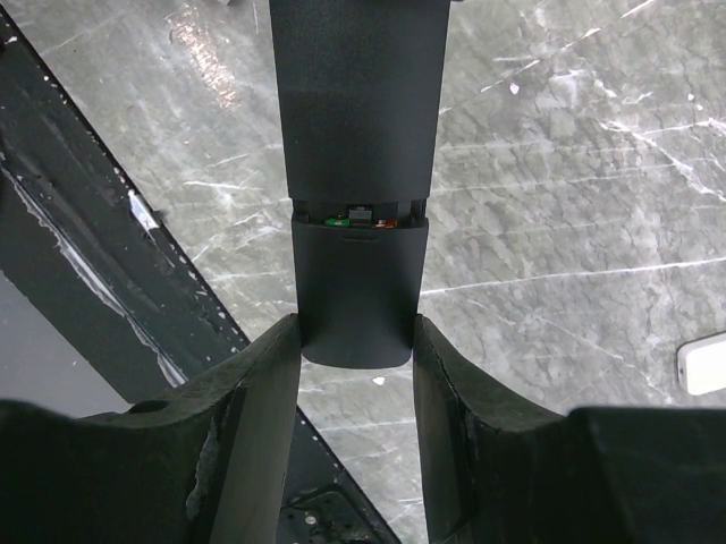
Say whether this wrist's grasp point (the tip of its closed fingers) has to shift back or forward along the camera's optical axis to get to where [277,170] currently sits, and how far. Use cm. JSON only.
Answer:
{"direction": "forward", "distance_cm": 15.4}

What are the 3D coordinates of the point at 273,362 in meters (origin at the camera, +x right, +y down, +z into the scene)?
(-0.022, 0.021, 0.102)

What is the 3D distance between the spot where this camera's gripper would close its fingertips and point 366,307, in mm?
14

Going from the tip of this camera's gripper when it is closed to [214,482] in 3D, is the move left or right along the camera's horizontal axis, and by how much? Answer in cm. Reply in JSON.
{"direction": "left", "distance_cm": 1.8}

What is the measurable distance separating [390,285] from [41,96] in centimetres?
28.0

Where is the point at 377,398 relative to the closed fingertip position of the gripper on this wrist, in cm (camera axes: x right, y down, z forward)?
(1.0, 9.2, 23.3)

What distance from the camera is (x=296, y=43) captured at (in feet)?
0.319

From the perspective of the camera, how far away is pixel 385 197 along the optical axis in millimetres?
117

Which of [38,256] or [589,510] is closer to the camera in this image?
[589,510]

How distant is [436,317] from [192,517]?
0.301 meters

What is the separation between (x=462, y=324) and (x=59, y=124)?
12.37 inches

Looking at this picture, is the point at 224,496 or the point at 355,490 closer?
the point at 224,496

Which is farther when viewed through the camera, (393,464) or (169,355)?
(393,464)

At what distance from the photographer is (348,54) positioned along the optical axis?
99mm

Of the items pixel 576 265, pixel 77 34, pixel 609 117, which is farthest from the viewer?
pixel 576 265

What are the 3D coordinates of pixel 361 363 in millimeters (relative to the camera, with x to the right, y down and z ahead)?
(-3, 31, 149)

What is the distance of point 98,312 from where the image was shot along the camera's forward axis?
1.092 ft

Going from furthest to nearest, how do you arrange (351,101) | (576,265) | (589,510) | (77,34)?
(576,265) > (77,34) > (351,101) > (589,510)

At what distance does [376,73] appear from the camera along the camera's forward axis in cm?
10.1

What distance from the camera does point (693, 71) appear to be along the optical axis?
0.952 feet

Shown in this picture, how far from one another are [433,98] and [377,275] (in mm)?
51

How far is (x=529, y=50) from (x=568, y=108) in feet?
0.154

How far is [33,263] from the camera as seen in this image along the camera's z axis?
1.033 ft

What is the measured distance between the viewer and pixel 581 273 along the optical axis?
34.5 centimetres

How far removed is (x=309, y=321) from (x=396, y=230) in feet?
0.140

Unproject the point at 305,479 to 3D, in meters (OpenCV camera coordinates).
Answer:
(-0.061, 0.196, 0.414)

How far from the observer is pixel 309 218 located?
0.127m
